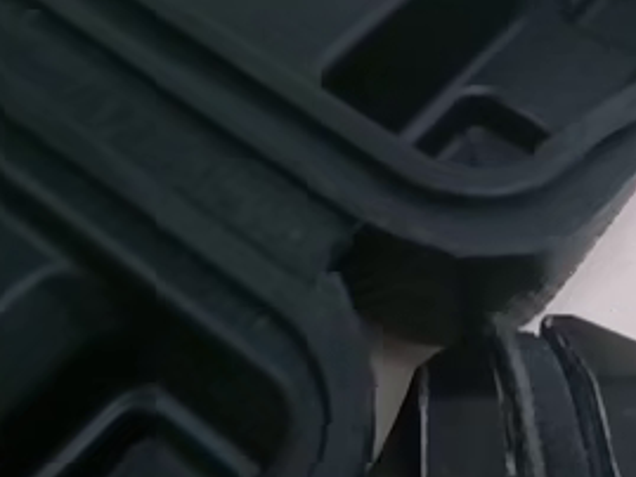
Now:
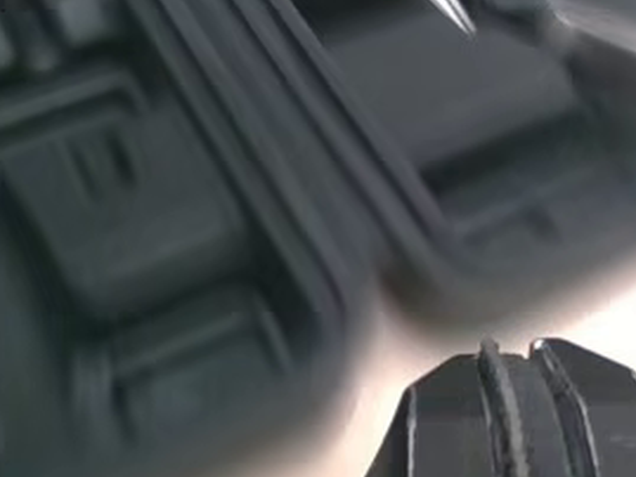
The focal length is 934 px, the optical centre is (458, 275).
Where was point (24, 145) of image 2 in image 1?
out of view
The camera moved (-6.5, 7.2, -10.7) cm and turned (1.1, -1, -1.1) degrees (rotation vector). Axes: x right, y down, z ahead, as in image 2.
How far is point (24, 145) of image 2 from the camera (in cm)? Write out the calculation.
Same point in image 1: out of view, so can't triangulate
Depth by eye ≈ 16.0 cm
